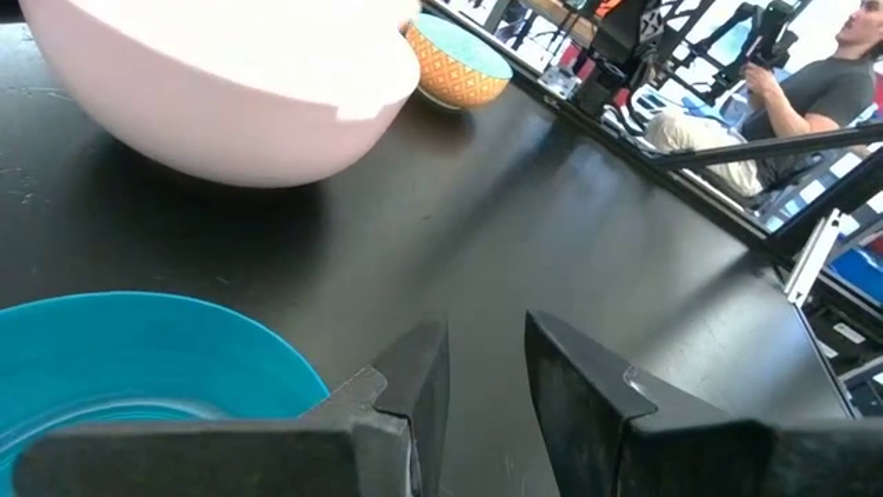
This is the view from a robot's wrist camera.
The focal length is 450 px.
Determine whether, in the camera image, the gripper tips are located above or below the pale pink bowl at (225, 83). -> Below.
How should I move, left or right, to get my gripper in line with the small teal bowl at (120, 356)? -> Left.
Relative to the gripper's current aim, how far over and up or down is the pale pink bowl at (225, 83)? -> Left 0.098 m, up 0.059 m.
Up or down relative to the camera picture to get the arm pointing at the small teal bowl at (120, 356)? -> Down.
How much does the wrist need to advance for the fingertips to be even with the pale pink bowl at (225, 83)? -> 0.092 m.
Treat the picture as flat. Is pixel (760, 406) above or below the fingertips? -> Below.
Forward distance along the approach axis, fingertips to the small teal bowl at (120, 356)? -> 0.039 m.
